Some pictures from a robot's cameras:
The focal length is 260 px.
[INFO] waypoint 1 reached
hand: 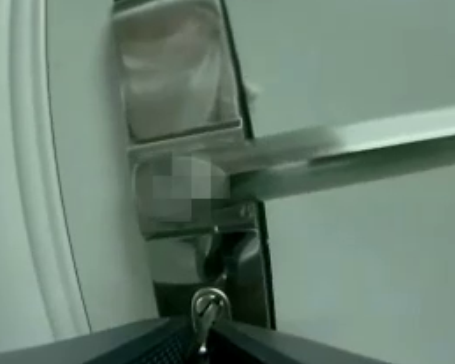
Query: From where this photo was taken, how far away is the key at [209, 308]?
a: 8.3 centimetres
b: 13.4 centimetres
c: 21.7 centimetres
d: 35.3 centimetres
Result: b
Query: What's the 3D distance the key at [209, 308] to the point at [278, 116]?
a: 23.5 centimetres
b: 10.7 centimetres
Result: b
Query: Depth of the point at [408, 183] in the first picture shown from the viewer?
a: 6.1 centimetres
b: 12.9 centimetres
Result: b
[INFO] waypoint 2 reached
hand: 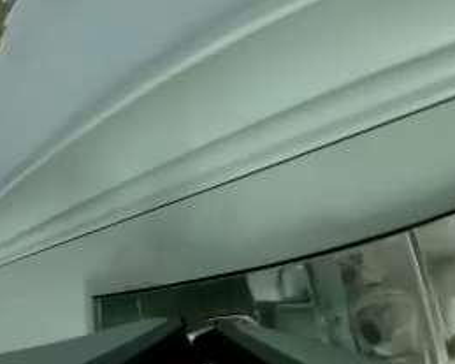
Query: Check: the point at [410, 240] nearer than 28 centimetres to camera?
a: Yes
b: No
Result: a
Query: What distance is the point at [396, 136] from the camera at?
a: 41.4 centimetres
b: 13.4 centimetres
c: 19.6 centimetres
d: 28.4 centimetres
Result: b
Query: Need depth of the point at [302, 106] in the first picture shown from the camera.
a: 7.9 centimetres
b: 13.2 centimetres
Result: b
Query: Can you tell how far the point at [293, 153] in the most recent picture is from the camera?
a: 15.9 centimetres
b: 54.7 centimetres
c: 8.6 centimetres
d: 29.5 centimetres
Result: a
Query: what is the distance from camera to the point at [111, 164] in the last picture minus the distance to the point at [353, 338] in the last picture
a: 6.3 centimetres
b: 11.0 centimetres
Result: b
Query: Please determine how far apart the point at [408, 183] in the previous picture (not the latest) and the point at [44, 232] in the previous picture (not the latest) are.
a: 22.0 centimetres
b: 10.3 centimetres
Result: a
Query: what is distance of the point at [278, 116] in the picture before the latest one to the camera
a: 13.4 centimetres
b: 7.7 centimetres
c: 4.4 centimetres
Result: a
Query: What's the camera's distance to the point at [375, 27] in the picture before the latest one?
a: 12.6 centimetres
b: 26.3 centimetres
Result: a
